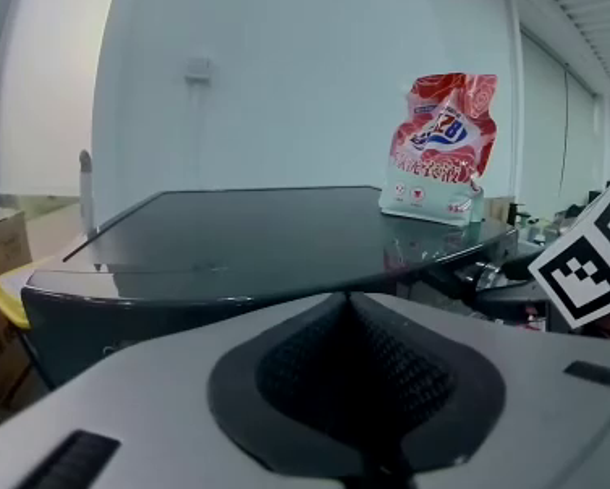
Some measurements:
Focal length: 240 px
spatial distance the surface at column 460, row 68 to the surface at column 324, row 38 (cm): 89.7
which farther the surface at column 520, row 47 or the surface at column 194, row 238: surface at column 520, row 47
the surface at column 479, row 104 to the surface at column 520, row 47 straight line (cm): 206.9
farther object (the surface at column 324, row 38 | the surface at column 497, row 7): surface at column 497, row 7
